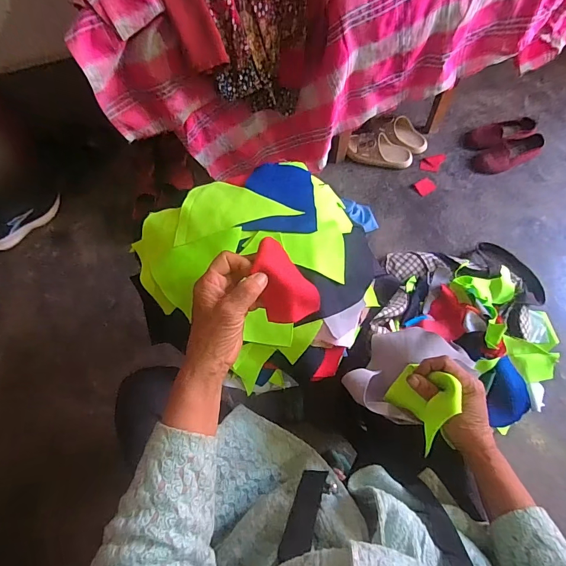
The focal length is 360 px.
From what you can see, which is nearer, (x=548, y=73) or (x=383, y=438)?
(x=383, y=438)

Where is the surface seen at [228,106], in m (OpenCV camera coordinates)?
(-0.122, -0.399, 0.812)

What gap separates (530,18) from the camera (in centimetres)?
77.7

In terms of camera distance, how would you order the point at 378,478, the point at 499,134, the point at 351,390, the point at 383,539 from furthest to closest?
the point at 499,134 > the point at 351,390 > the point at 378,478 > the point at 383,539

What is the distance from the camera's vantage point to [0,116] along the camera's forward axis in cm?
99.4

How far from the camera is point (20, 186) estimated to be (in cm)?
103.6

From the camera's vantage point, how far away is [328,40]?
707mm

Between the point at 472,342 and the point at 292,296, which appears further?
the point at 472,342

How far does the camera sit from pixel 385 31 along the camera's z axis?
71.2cm

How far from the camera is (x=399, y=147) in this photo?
45.49 inches

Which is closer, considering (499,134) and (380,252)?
(380,252)

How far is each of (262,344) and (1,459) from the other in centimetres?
80.2

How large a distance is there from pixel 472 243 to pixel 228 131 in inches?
29.98

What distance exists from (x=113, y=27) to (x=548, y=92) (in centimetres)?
147.1

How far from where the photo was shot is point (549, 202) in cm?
113.3

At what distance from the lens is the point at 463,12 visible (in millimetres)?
714

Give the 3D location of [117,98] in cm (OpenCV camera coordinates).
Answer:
(-32.6, -36.3, 70.8)

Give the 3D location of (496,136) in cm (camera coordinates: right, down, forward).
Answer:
(70.7, -48.5, 119.2)

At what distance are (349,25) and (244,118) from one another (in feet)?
0.95

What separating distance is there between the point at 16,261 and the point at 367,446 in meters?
1.04

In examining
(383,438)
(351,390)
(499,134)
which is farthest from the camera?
(499,134)

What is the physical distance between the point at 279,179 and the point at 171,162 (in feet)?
2.36

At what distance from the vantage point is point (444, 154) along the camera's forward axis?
1198 mm
